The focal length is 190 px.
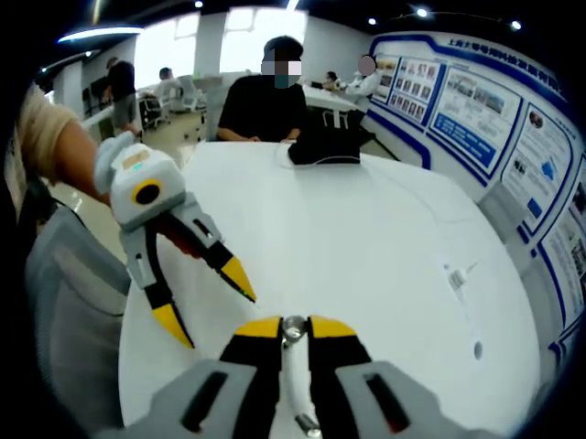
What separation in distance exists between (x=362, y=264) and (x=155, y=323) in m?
0.32

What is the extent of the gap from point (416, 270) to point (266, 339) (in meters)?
0.34

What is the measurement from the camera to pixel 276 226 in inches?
13.08

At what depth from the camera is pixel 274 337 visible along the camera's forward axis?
7.7 centimetres

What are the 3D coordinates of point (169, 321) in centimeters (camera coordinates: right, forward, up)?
(-11.0, 12.6, -8.3)

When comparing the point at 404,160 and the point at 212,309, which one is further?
the point at 404,160

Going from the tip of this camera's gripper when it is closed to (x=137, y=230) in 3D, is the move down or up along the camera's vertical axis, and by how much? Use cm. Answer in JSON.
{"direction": "up", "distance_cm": 5.7}

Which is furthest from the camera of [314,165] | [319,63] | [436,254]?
[319,63]

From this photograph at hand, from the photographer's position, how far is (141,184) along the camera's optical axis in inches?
4.32

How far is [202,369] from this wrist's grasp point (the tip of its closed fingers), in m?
0.09

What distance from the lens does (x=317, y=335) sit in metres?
0.08

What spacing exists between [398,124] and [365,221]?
125.82 inches

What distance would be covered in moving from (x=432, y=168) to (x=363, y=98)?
1.29 meters

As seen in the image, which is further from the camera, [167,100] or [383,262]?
[167,100]

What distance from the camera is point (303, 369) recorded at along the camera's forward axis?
0.18m

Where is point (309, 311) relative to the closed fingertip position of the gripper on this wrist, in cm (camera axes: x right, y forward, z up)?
(1.3, 11.0, -5.1)

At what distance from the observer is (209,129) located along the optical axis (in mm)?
991

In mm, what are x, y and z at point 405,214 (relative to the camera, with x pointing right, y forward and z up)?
(271, 425, 29)

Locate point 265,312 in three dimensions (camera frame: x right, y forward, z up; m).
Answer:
(-0.039, 0.226, -0.110)

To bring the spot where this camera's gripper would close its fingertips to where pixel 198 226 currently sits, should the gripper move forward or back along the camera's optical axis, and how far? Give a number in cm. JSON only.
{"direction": "forward", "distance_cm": 4.8}

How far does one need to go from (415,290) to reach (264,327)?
303mm

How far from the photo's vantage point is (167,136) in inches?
91.63

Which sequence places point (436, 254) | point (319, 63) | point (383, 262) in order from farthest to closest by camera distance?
point (319, 63)
point (436, 254)
point (383, 262)

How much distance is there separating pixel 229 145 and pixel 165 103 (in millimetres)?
3763

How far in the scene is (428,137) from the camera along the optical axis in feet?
6.59

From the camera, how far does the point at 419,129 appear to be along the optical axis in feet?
7.00

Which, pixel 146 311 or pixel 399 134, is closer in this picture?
pixel 146 311
